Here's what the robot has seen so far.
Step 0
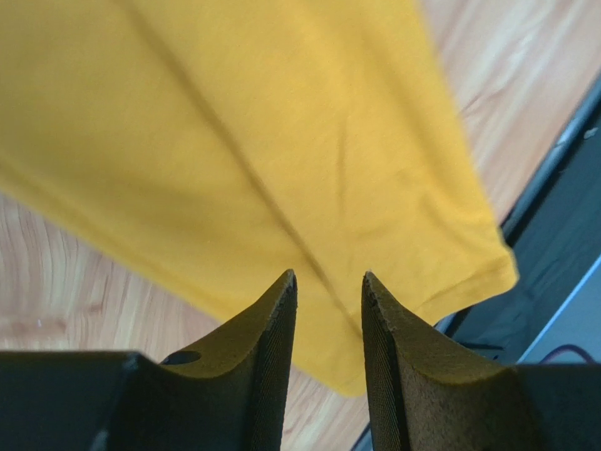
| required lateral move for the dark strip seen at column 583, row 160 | right |
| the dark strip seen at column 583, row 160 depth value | 30.9 cm |
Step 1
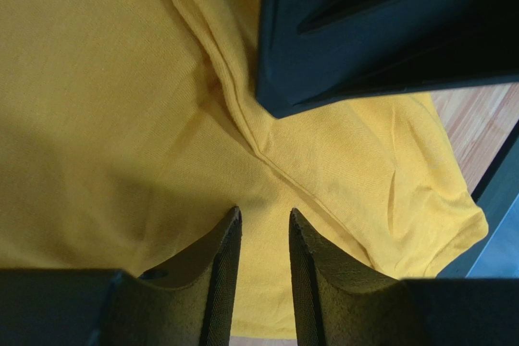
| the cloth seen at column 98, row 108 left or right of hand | left |
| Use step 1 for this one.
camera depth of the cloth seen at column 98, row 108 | 10.0 cm |
